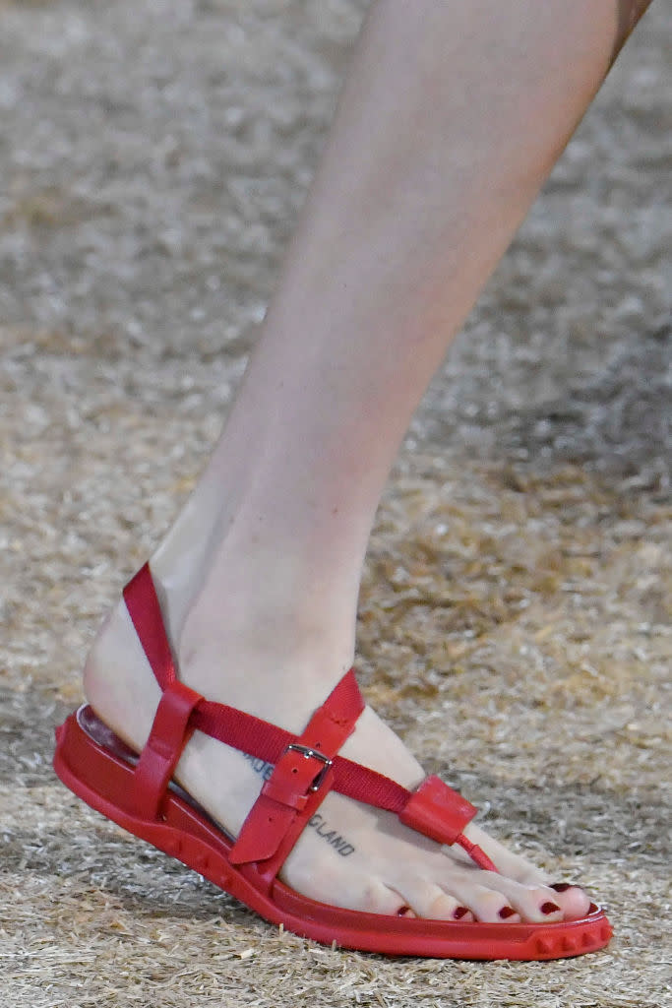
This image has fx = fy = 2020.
Width-wise, the red sandal comes in at 11.1 centimetres.
Width-wise, the toe strap at (444, 817) comes in at 2.4 centimetres.
Measured end to end, the red rubber sole at (283, 901) is approximately 25.4 centimetres.
In camera coordinates, the red rubber sole at (283, 901) has a depth of 89.9 centimetres.
The photo places the red sandal at a depth of 89.9 centimetres.
The object referred to as the red sandal is roughly 25.6 centimetres long.
